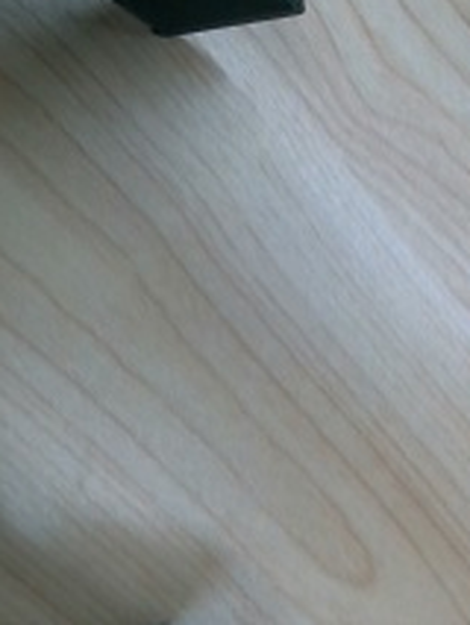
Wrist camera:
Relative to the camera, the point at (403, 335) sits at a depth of 11.6 cm.
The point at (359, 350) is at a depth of 11.3 cm.
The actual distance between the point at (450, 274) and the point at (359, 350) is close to 2.4 cm.
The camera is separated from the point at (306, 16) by 10.6 cm.
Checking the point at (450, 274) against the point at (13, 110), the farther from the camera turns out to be the point at (450, 274).
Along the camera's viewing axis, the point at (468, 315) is 12.0 cm out.
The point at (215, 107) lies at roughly 10.2 cm from the camera.
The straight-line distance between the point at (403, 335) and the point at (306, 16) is 5.9 cm.
